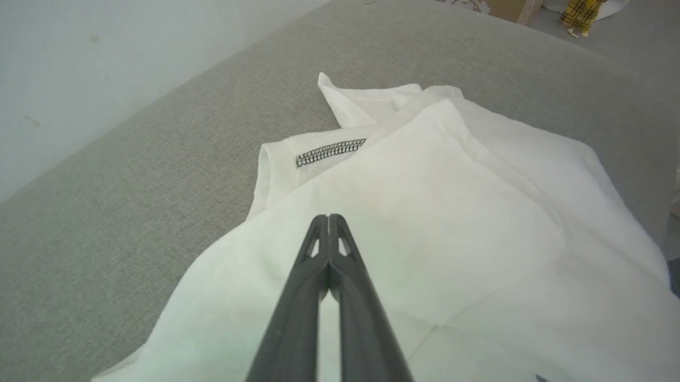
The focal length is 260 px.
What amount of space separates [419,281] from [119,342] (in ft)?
0.576

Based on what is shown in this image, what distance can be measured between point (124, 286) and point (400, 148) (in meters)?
0.202

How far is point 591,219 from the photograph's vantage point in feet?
0.453

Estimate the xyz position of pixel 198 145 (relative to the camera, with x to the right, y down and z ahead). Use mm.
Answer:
(-129, -37, 243)

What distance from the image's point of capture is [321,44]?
0.353 m

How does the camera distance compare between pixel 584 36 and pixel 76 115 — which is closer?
pixel 76 115

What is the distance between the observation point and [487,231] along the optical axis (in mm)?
136

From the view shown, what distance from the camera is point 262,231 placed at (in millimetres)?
153

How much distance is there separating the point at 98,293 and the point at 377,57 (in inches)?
13.65

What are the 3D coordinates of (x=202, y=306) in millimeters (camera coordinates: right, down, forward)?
(-72, 65, 138)

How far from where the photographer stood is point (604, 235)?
0.133 m

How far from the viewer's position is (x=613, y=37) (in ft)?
2.882

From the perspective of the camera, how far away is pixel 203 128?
25.9 centimetres

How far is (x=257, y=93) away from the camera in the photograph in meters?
0.290

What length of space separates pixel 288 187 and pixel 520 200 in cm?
13.8

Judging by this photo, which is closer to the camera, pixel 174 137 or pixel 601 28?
pixel 174 137

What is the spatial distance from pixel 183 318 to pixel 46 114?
39.5cm

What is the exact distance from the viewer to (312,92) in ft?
0.929

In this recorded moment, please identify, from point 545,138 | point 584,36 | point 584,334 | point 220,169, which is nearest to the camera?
point 584,334

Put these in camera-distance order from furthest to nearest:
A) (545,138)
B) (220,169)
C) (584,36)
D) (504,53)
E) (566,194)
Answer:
(584,36)
(504,53)
(220,169)
(545,138)
(566,194)

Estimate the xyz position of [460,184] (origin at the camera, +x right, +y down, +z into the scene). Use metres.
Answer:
(0.071, -0.001, 0.153)

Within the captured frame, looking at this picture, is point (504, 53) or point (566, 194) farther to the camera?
point (504, 53)

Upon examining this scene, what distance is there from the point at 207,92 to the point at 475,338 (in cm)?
33.2
